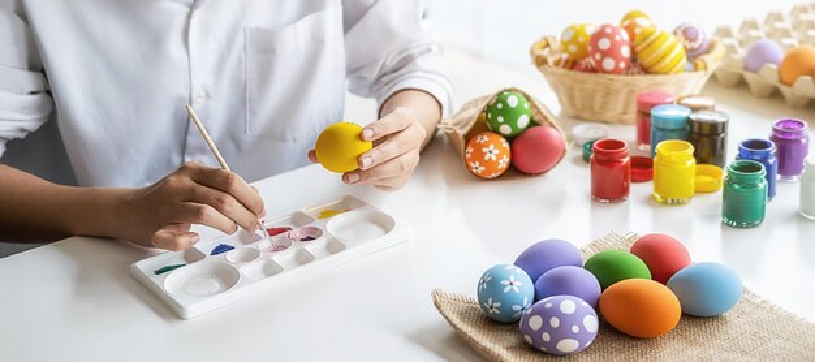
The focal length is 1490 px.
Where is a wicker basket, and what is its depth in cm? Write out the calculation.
Pixel: (615, 86)
Opposite edges: (550, 85), (706, 81)
Apparent size = sqrt((706 - 550)^2 + (85 - 81)^2) = 156 px
Real size: about 16.4 cm
Distance from the camera = focal length * real size / apparent size = 1490 * 16.4 / 156 = 156.6 cm
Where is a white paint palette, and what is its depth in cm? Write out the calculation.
Pixel: (268, 255)
Opposite edges: (143, 284), (406, 227)
Apparent size = sqrt((406 - 143)^2 + (284 - 227)^2) = 269 px
Real size: about 22.9 cm
Distance from the camera = focal length * real size / apparent size = 1490 * 22.9 / 269 = 126.8 cm
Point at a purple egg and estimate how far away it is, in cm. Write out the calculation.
Pixel: (560, 324)
Opposite edges: (521, 327), (599, 323)
Apparent size = sqrt((599 - 521)^2 + (327 - 323)^2) = 78 px
Real size: about 5.8 cm
Distance from the camera = focal length * real size / apparent size = 1490 * 5.8 / 78 = 110.8 cm
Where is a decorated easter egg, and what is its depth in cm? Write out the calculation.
Pixel: (641, 307)
Opposite edges: (600, 301), (681, 315)
Apparent size = sqrt((681 - 600)^2 + (315 - 301)^2) = 82 px
Real size: about 6.1 cm
Distance from the camera = focal length * real size / apparent size = 1490 * 6.1 / 82 = 110.8 cm
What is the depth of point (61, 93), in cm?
145.7
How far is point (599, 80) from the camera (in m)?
1.54
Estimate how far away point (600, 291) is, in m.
1.16
